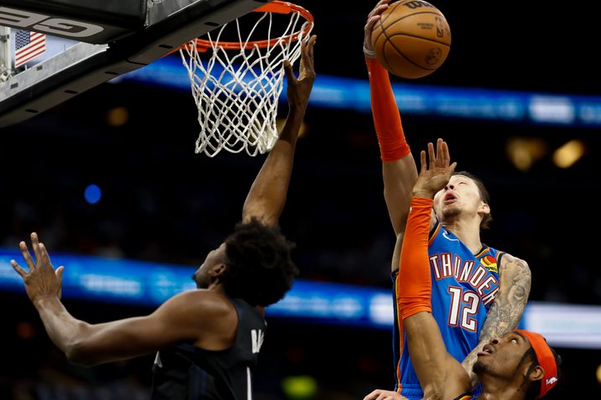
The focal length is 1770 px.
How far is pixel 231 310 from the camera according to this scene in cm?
554

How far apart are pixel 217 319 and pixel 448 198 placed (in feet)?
9.42

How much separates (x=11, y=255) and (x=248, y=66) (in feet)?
46.2

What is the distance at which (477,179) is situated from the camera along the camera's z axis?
8504mm

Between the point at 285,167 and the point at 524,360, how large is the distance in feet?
3.97

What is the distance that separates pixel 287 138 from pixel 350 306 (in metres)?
18.3

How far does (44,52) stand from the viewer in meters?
7.55

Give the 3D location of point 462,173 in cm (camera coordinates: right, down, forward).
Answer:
(78, -13, 851)

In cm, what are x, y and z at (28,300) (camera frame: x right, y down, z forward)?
(-373, 138, 2433)

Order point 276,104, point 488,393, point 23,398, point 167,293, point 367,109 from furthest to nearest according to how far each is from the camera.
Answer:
point 367,109 > point 167,293 > point 23,398 > point 276,104 > point 488,393

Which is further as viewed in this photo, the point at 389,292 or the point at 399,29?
the point at 389,292

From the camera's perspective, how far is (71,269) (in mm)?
22319

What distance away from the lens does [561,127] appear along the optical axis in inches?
1187

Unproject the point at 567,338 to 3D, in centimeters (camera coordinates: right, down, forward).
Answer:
(392, 203, 2596)

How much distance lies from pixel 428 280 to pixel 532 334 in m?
0.47

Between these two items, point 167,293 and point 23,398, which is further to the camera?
point 167,293

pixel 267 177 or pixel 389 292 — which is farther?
pixel 389 292

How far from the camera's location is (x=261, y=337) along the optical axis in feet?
19.0

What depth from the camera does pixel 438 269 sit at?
7.60m

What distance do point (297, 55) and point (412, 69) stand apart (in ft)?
4.56

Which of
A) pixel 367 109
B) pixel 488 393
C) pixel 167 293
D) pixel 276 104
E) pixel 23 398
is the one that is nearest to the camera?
pixel 488 393

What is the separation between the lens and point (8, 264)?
21.8 metres

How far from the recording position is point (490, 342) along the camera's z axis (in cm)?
697
